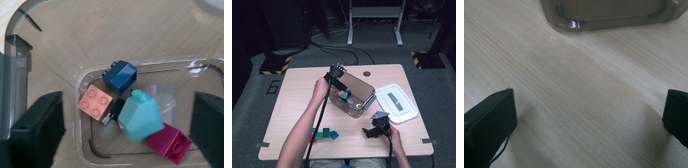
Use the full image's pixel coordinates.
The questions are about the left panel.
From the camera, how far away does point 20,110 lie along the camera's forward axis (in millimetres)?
149

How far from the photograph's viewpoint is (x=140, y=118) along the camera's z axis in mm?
211

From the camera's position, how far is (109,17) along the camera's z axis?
29.9 centimetres

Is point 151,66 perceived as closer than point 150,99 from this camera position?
No

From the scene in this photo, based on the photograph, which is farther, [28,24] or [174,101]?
[174,101]

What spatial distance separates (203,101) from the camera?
0.09 m

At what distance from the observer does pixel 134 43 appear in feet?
0.93

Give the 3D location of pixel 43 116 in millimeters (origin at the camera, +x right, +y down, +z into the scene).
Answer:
(-26, 12, 78)

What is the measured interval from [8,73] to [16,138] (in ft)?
0.34

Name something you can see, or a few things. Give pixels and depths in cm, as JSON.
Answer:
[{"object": "magenta brick", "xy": [170, 142], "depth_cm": 20.5}, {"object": "pink brick", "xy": [97, 101], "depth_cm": 23.9}, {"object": "dark blue brick", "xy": [121, 77], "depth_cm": 23.4}, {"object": "teal brick", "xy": [140, 115], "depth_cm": 21.1}]

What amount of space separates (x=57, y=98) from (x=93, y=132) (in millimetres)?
165

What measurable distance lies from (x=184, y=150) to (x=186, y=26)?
0.16 m

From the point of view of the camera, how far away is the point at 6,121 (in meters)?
0.14

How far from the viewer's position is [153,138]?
0.22 m

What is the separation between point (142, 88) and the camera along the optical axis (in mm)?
261

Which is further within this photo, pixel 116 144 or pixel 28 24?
pixel 116 144

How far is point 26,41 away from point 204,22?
8.98 inches

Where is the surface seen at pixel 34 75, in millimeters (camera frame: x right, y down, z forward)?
(-66, -7, 175)
